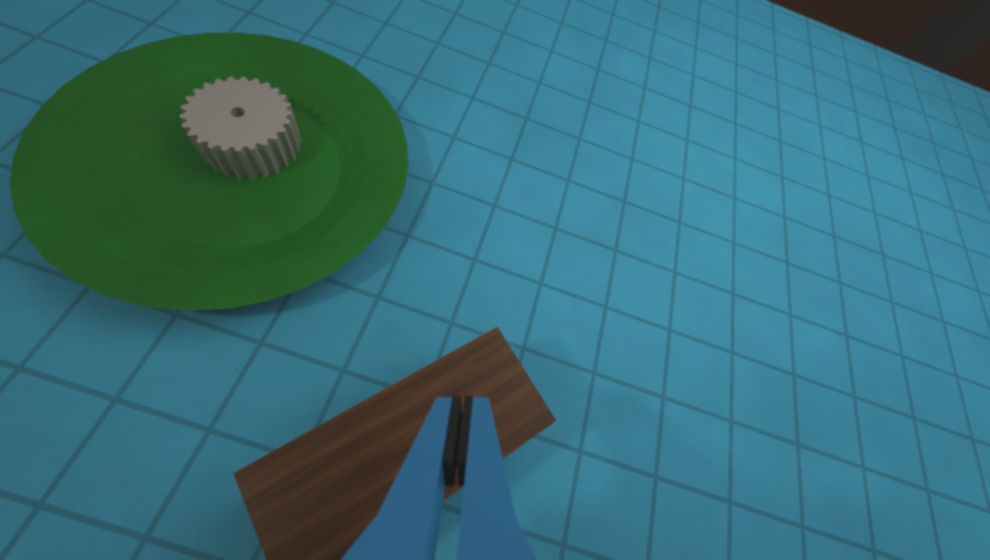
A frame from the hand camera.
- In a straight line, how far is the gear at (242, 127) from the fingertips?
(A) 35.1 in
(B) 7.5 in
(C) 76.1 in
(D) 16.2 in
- B
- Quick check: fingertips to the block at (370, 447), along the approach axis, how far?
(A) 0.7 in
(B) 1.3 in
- A
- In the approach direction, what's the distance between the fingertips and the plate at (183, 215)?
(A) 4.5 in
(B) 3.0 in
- A
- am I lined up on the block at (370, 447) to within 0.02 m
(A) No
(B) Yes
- A
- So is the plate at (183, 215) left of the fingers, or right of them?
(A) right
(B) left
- B
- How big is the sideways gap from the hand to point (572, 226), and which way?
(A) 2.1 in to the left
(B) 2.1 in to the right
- B
